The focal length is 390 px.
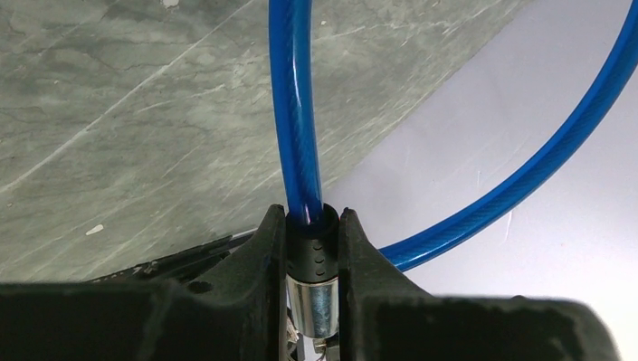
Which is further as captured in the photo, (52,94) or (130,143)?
(130,143)

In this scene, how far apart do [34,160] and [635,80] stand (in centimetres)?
66.9

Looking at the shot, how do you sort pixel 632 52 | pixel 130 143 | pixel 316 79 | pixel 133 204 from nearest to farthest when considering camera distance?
pixel 632 52, pixel 130 143, pixel 133 204, pixel 316 79

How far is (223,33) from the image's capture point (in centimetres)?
17.2

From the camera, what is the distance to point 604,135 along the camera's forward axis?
1.744 feet

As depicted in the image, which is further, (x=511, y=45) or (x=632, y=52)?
(x=511, y=45)

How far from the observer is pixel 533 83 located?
1.844 feet

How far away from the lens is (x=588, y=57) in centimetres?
53.2

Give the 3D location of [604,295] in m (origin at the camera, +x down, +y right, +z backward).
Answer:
(0.166, 0.412, -0.544)

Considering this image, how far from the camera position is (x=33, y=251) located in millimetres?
216

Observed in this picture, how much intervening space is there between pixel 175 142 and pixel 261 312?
0.577 ft

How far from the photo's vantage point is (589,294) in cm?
55.2

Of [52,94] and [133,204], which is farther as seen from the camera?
[133,204]

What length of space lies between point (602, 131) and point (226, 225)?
1.727 feet

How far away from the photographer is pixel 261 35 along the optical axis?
190 millimetres

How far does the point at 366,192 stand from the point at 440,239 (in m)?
0.519

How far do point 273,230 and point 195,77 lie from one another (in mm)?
104

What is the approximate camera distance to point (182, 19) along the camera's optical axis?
0.492ft

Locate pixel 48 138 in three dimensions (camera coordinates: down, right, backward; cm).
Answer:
(-1.6, -10.7, -15.7)

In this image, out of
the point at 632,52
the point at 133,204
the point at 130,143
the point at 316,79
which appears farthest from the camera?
the point at 316,79

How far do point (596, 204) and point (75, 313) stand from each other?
659 mm

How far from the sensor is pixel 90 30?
130 mm

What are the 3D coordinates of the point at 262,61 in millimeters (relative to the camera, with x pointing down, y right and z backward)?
(-64, -30, -210)
